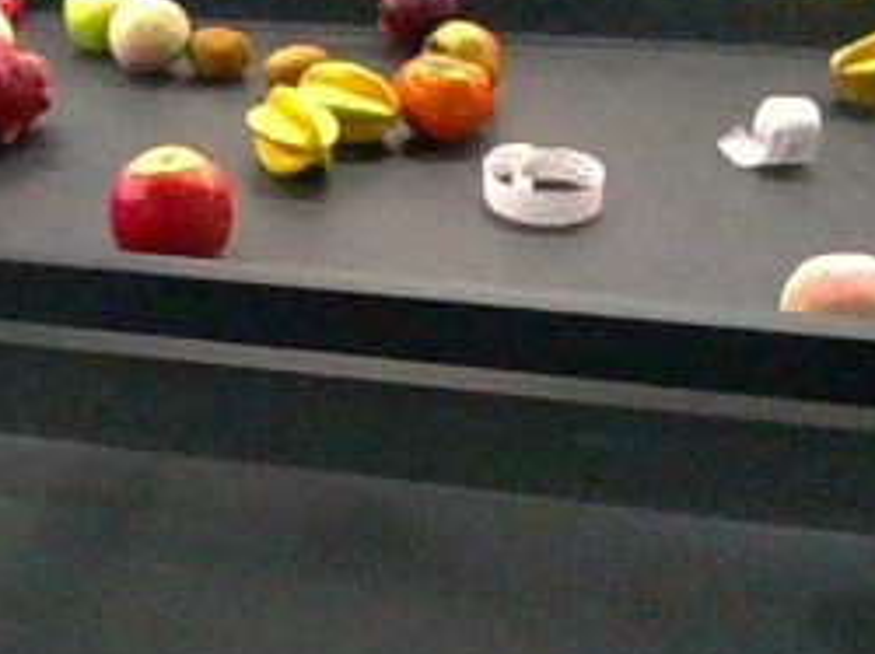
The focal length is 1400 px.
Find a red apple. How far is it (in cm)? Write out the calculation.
Pixel: (173, 204)
Opposite edges: (110, 194), (232, 205)
Size in pixels = sqrt((232 - 110)**2 + (205 - 194)**2) = 122 px
Actual size ~ 9.3 cm
Distance = focal length * actual size / size in pixels = 1400 * 9.3 / 122 = 106.7 cm
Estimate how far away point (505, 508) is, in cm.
80.3
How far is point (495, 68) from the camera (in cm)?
132.7
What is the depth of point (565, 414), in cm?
78.8
